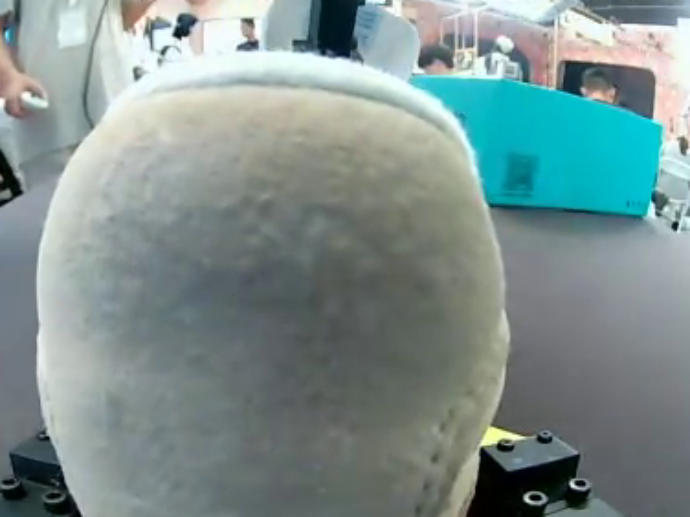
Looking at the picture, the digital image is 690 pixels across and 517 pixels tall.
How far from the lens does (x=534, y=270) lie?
0.269 metres

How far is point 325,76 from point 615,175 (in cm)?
51.4

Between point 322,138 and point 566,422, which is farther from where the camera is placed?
point 566,422

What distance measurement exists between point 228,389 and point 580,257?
339 mm

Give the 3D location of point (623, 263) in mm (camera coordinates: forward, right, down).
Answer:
(295, 263, 1)

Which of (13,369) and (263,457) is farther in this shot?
(13,369)

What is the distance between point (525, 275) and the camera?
26.0 cm

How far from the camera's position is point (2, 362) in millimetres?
140

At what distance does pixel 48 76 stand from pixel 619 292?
1099 millimetres

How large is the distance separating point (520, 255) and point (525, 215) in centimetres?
12.0

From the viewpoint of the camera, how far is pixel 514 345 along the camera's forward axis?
0.189 m

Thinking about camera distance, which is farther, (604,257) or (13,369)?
(604,257)

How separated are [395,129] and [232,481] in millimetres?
51

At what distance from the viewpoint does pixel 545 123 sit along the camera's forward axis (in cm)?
37.0

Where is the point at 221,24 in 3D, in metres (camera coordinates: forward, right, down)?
(5.486, -1.970, -4.040)

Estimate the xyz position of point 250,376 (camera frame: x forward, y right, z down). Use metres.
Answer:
(0.043, -0.011, 0.014)

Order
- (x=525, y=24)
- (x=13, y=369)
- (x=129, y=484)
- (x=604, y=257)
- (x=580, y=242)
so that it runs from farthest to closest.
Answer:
1. (x=525, y=24)
2. (x=580, y=242)
3. (x=604, y=257)
4. (x=13, y=369)
5. (x=129, y=484)

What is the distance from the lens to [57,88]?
67.2 centimetres

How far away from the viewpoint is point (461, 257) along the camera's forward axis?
52 mm

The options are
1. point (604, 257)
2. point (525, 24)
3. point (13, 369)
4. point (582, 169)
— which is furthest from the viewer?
point (525, 24)

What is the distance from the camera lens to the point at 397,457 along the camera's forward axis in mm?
47

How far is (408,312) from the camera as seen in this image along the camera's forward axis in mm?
49
